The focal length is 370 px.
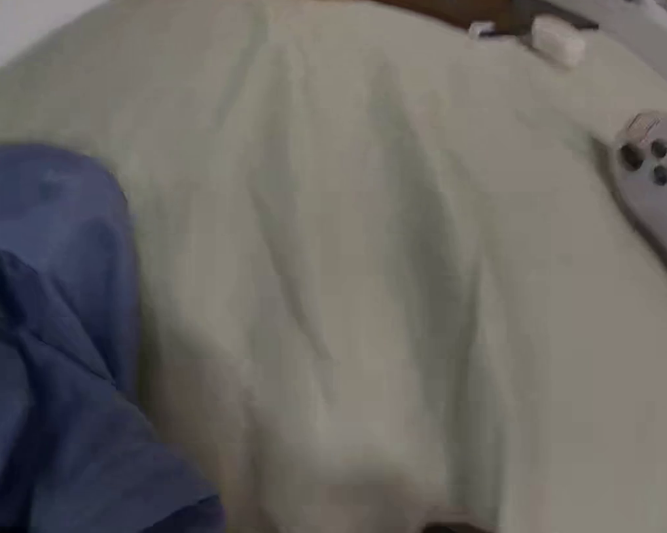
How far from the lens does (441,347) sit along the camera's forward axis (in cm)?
11.6

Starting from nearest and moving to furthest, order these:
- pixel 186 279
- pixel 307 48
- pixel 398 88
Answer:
pixel 186 279, pixel 398 88, pixel 307 48

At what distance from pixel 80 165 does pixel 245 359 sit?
145 millimetres

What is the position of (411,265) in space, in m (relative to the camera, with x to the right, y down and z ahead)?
(0.028, -0.001, 0.133)

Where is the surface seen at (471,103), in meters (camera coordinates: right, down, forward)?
(0.079, -0.090, 0.190)

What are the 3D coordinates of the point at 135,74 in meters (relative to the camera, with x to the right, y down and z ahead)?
(-0.136, -0.158, 0.242)

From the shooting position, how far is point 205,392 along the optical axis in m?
0.108

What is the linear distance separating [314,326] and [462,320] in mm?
49

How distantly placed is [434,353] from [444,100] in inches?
5.56

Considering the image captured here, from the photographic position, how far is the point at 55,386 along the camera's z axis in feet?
0.279

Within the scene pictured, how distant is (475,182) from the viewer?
156mm

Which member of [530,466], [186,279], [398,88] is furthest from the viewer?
[398,88]

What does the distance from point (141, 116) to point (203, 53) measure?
8.2 cm

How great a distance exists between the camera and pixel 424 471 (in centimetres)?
9.5

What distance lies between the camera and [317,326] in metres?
0.120

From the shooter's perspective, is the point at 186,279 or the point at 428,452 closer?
the point at 428,452

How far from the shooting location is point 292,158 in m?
0.166

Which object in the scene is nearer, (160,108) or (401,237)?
(401,237)

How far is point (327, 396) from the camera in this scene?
10.7cm

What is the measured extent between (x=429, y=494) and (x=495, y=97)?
0.657 ft

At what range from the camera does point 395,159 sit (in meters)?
0.163

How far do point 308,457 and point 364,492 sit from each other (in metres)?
0.019

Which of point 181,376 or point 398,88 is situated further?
point 398,88
